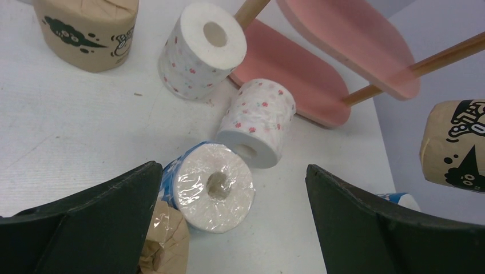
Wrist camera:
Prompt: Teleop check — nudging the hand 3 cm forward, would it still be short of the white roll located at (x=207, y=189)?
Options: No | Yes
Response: Yes

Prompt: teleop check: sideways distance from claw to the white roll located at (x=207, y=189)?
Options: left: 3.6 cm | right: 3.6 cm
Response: left: 3.6 cm

